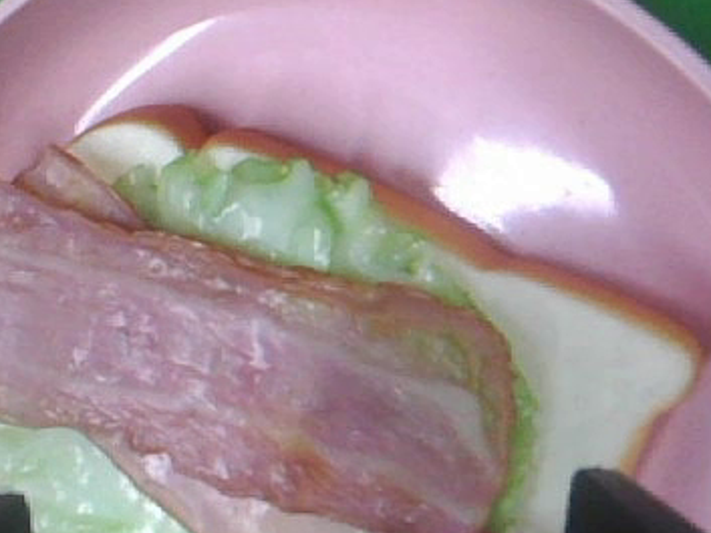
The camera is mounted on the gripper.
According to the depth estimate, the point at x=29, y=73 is 8.2 inches from the camera.
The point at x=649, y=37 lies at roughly 6.1 inches from the camera.
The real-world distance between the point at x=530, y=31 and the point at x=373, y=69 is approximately 1.3 inches.
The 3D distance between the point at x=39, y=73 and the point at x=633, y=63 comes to 4.7 inches.
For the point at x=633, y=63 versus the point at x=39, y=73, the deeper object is the point at x=39, y=73.
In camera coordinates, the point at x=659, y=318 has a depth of 7.0 inches.
